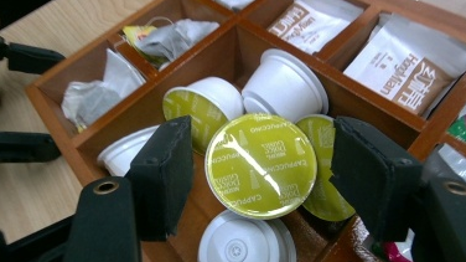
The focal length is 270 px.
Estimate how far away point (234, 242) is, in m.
0.119
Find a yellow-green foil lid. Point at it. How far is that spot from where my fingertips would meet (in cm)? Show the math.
Where the fingertips would meet: pixel (262, 134), depth ≈ 11.2 cm
Yellow-green foil lid: pixel (260, 159), depth ≈ 12.7 cm
Ahead = object depth − fingertip depth = 12.7 − 11.2 = 1.5 cm
Right of the fingertips ≈ 0.0 cm
Down from the fingertips ≈ 1.2 cm
Straight-line distance = √(ahead² + right² + down²) = √(1.5² + 0.0² + 1.2²) = 1.9 cm
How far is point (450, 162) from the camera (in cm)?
10.6
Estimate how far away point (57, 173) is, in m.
0.195
